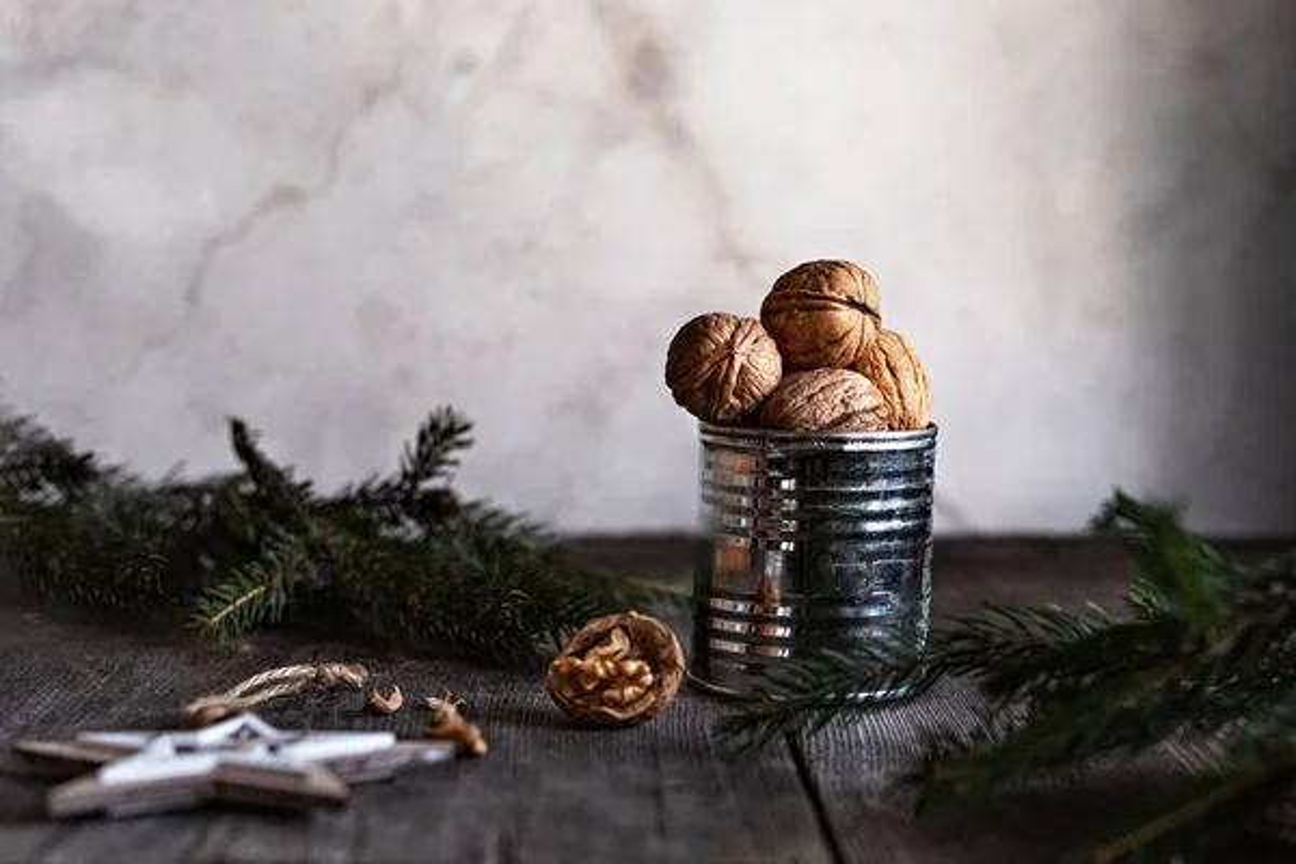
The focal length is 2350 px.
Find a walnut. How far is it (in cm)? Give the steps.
Position in the image: (618, 670)
Edge pixels: (549, 694), (681, 649)
Span in the image = sqrt((681 - 549)^2 + (694 - 649)^2) = 139 px
True span ≈ 4.1 cm
Depth = focal length * true span / span in the image = 2350 * 4.1 / 139 = 69.3 cm
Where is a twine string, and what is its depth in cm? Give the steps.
Position in the image: (271, 690)
Edge pixels: (182, 713), (361, 666)
Span in the image = sqrt((361 - 182)^2 + (713 - 666)^2) = 185 px
True span ≈ 5.7 cm
Depth = focal length * true span / span in the image = 2350 * 5.7 / 185 = 72.4 cm
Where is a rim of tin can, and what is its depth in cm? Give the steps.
Position in the image: (815, 435)
Edge pixels: (698, 430), (936, 435)
Span in the image = sqrt((936 - 698)^2 + (435 - 430)^2) = 238 px
True span ≈ 7.5 cm
Depth = focal length * true span / span in the image = 2350 * 7.5 / 238 = 74.1 cm
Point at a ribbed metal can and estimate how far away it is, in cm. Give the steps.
Position in the image: (808, 547)
Edge pixels: (690, 677), (929, 426)
Span in the image = sqrt((929 - 690)^2 + (677 - 426)^2) = 347 px
True span ≈ 10.7 cm
Depth = focal length * true span / span in the image = 2350 * 10.7 / 347 = 72.5 cm
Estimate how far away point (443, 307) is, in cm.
97.4
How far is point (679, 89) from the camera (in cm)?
97.0
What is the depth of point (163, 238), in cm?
95.8
